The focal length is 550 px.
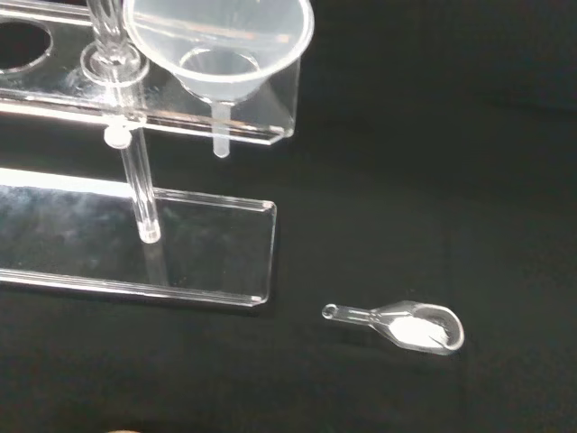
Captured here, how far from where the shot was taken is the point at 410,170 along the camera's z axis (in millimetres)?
523

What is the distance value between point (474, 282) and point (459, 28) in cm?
33.9

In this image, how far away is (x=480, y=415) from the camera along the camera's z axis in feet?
1.318

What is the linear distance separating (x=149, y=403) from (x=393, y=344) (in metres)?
0.184

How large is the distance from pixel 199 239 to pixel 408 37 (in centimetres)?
35.6

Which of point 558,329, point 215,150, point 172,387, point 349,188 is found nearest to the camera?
point 215,150

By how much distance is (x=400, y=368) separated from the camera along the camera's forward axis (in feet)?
1.358

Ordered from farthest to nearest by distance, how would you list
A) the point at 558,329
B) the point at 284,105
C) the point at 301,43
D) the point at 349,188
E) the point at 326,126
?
the point at 326,126 > the point at 349,188 > the point at 558,329 > the point at 284,105 > the point at 301,43

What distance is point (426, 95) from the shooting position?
58.3 cm

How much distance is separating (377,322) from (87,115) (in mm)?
258

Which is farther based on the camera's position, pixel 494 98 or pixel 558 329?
pixel 494 98

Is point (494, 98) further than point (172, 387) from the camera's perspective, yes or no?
Yes

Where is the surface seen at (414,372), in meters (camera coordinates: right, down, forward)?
(0.092, 0.116, 0.414)

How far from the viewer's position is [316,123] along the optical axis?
544 millimetres

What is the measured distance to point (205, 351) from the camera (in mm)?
404

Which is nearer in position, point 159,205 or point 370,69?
point 159,205

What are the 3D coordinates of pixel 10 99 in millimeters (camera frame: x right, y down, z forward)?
(-141, -59, 280)

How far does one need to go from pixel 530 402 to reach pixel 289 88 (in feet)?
0.973

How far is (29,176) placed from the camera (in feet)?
1.544

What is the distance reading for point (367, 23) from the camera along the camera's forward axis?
639 millimetres

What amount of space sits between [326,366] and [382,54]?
36.3 centimetres

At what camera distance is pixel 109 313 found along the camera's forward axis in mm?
412

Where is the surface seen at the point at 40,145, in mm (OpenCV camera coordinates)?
(-221, -63, 490)
